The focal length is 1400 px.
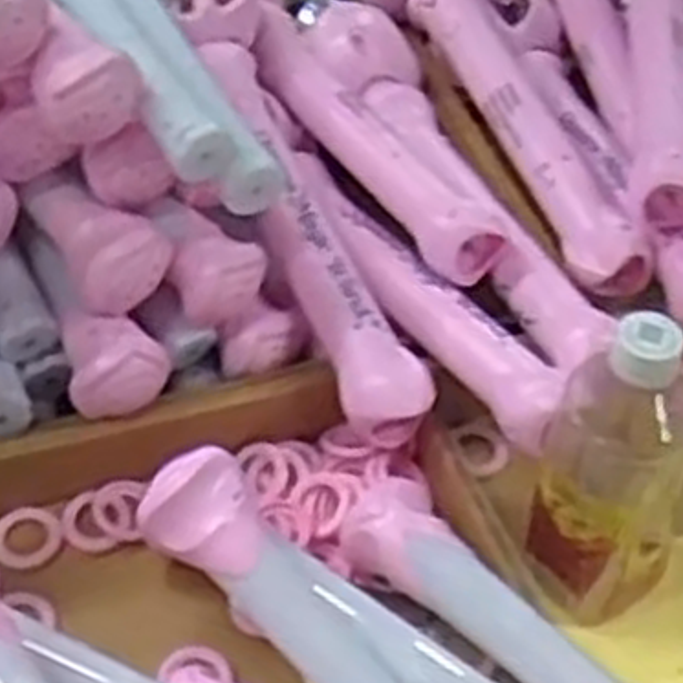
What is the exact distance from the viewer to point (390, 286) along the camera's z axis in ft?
2.608

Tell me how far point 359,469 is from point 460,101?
0.289 m

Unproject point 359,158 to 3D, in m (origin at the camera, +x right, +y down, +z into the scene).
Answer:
(0.011, -0.111, 0.844)

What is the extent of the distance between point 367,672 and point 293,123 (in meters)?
0.353

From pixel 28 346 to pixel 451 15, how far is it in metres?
0.361

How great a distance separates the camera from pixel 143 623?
74.3 cm

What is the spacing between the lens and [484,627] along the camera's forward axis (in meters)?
0.685

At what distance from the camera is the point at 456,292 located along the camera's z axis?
2.576 ft

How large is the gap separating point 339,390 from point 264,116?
0.565ft

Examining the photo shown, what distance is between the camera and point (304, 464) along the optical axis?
78.3 cm

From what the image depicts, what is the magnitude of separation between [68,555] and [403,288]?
0.233 m

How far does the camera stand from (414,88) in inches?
35.36

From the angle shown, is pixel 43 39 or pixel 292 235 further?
pixel 292 235

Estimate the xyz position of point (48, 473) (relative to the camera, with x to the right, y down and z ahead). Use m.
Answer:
(-0.156, 0.070, 0.754)

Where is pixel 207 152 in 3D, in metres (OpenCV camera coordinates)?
(-0.066, -0.093, 0.690)

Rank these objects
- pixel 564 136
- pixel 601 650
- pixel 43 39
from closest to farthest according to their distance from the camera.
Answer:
pixel 43 39 → pixel 601 650 → pixel 564 136

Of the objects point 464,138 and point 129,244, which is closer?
point 129,244

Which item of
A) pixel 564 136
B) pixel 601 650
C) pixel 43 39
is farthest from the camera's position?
pixel 564 136

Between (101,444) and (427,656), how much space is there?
0.210m

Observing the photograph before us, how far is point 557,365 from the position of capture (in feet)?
2.508

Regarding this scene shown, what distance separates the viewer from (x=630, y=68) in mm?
933

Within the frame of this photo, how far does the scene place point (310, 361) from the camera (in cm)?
78.2

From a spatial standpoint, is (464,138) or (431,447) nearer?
(431,447)
